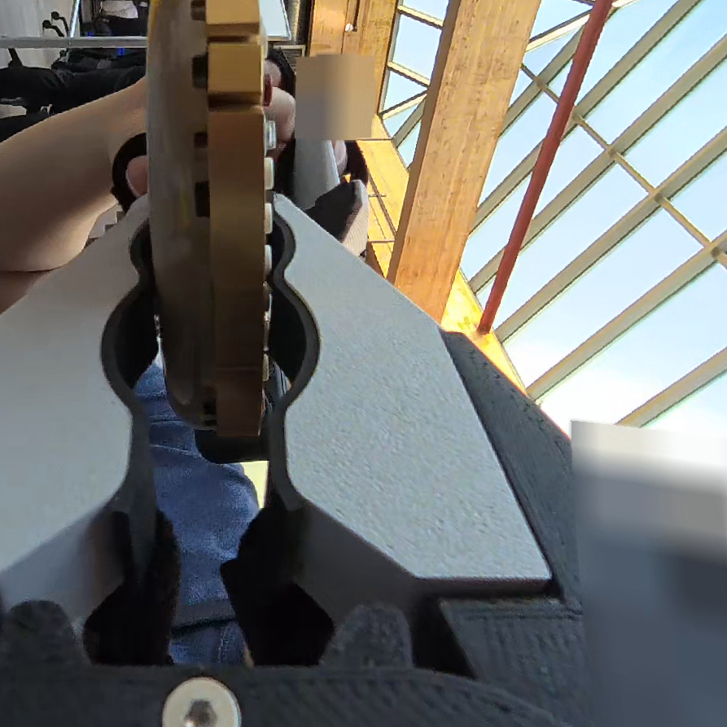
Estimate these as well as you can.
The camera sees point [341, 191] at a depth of 18.5cm.
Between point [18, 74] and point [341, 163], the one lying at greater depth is point [18, 74].
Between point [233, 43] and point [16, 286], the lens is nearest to point [233, 43].
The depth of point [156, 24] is 8.7cm.
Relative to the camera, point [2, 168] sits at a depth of 31.9cm.
